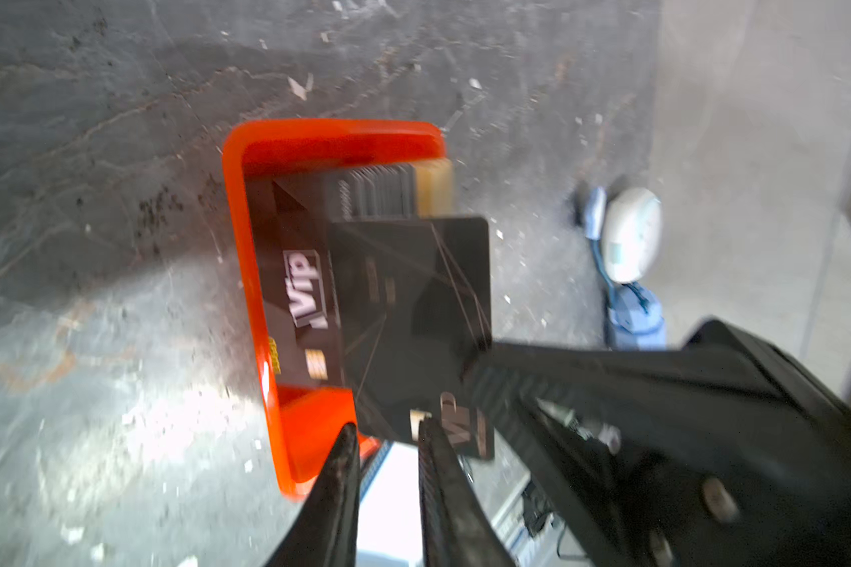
Q: how far are the fingertips from the dark card at (410, 269)? Measure in centimetres. No need to be exact.

5

